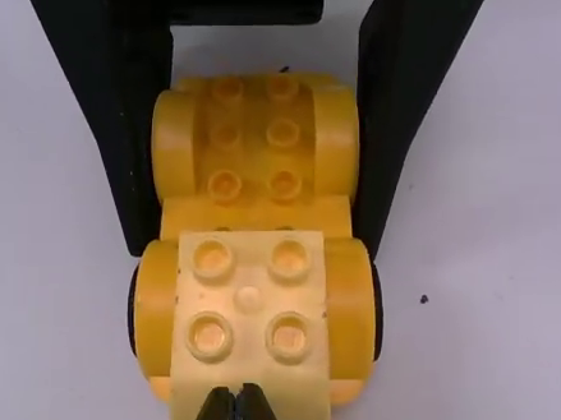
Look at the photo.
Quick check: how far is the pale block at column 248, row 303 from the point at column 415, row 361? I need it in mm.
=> 60 millimeters
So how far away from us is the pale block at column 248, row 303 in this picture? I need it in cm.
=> 10.1 centimeters
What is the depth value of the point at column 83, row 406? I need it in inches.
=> 5.2 inches
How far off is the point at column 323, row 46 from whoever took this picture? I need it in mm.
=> 190 millimeters
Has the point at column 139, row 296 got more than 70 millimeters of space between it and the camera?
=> Yes
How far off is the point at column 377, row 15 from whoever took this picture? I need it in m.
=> 0.128 meters
